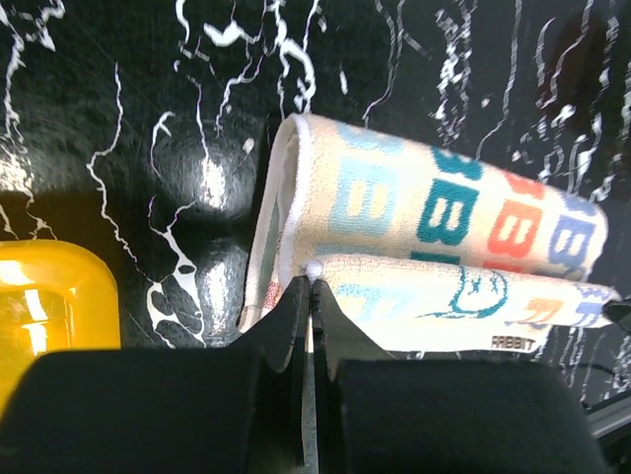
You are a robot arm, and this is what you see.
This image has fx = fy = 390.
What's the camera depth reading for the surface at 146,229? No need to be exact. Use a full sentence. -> The distance between the lens and the surface at 146,229 is 7 inches.
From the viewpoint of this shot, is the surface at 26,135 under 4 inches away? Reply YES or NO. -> NO
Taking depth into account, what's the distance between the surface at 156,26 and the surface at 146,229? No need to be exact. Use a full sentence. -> Taking depth into account, the surface at 156,26 and the surface at 146,229 are 3 inches apart.
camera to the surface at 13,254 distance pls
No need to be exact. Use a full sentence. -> From where the picture was taken, the surface at 13,254 is about 4 inches away.
